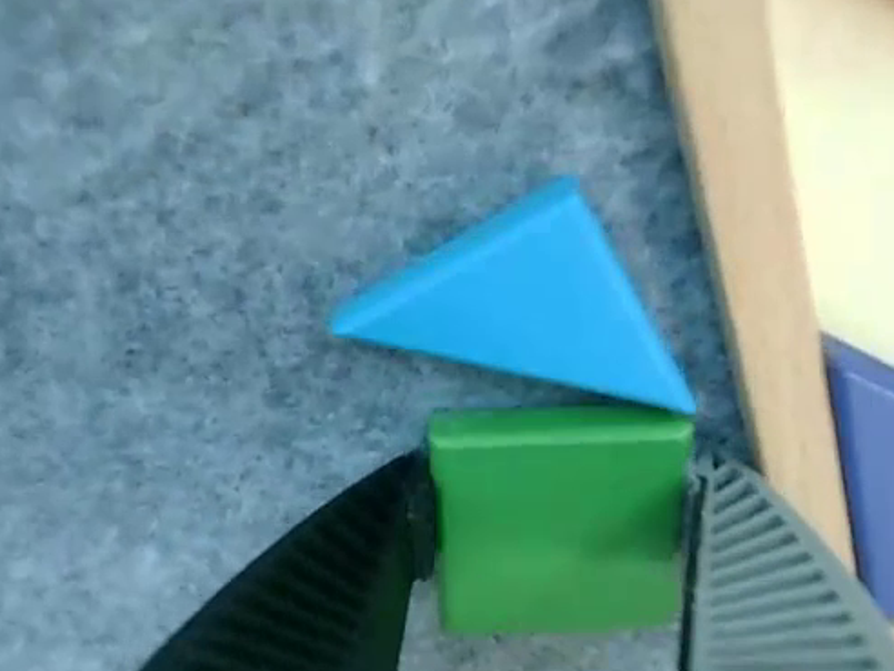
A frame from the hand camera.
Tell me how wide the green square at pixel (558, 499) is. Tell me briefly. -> For the green square at pixel (558, 499), the width is 3.3 centimetres.
